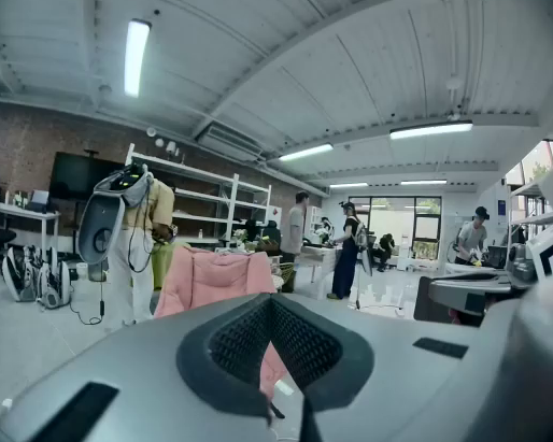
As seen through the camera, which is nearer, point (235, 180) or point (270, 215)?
point (235, 180)

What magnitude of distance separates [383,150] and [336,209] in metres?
3.15

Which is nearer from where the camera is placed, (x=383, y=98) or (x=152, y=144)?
(x=383, y=98)

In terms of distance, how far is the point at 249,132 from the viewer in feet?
9.78

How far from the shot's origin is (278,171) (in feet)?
13.68

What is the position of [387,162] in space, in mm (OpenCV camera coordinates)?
(2707, -1368, 3374)

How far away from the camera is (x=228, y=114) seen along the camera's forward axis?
2405 millimetres

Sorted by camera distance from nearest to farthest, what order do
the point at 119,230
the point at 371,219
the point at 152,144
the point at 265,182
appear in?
the point at 119,230, the point at 152,144, the point at 265,182, the point at 371,219

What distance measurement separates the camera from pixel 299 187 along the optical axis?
5.46m

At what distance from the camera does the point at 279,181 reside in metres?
4.75

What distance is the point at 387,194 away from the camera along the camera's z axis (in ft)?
16.04

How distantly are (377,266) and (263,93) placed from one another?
5.29 meters

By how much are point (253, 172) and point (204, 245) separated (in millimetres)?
2232

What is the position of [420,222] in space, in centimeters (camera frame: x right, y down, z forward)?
(467.7, 9.5, 435.2)

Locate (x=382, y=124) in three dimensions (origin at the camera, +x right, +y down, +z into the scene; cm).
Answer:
(170.0, -150.6, 207.7)

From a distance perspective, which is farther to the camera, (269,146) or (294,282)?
(269,146)

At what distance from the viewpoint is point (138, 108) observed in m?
1.91

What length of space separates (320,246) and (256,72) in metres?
2.55

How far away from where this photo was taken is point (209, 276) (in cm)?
92.4

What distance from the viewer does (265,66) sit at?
1241 millimetres

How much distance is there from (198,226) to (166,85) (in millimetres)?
2484

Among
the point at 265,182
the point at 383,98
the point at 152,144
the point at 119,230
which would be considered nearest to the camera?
the point at 119,230

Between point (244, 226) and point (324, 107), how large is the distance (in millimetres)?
2469
